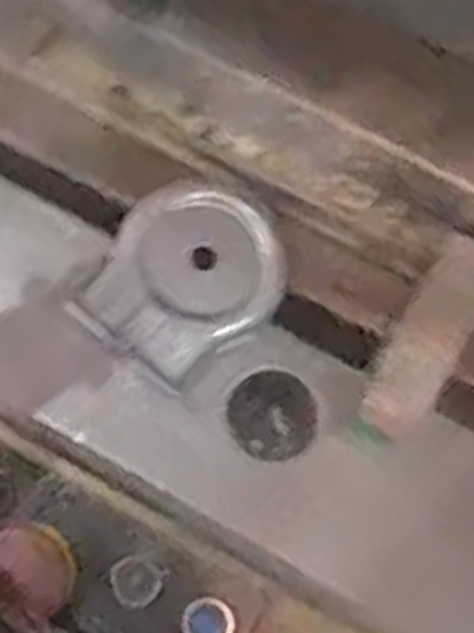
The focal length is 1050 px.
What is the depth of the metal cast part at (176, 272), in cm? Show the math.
Endpoints: (244, 197), (132, 354)
Actual span: about 11.5 cm
Span in the image = sqrt((244 - 132)^2 + (354 - 197)^2) = 193 px
Depth = focal length * actual span / span in the image = 1050 * 11.5 / 193 = 62.6 cm
